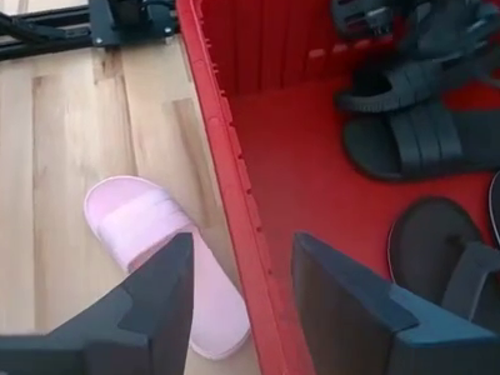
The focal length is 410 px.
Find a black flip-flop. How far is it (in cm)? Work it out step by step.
Pixel: (425, 141)
Opposite edges: (439, 101), (448, 174)
Size in pixels = √((448 − 439)² + (174 − 101)²) = 74 px
Physical size ≈ 9.0 cm
Depth = focal length × physical size / size in pixels = 410 × 9.0 / 74 = 49.9 cm
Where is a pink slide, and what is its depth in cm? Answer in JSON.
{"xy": [135, 216], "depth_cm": 45.5}
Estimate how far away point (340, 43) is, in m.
0.521
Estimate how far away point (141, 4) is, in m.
0.615
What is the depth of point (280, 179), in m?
0.526
